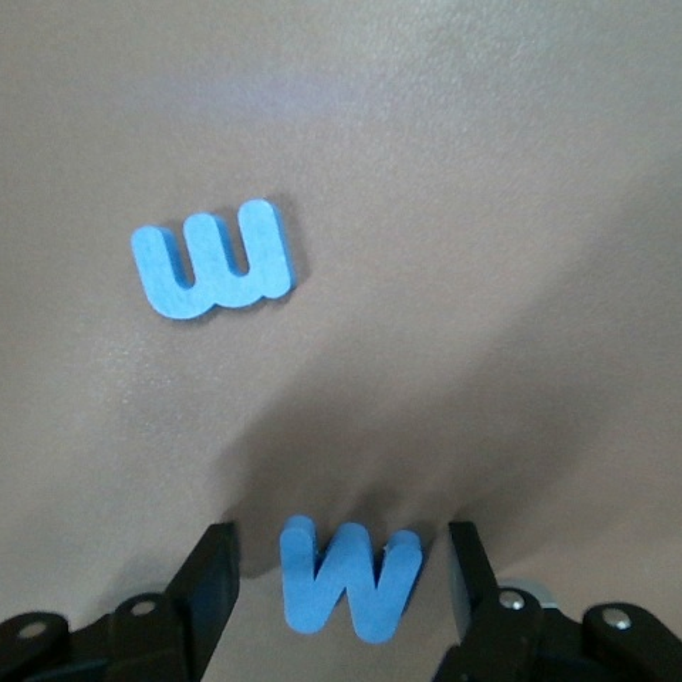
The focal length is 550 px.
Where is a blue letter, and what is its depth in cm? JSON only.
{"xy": [316, 583], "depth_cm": 15.0}
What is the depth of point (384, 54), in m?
0.13
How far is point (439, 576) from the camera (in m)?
0.16
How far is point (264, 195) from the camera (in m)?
0.14
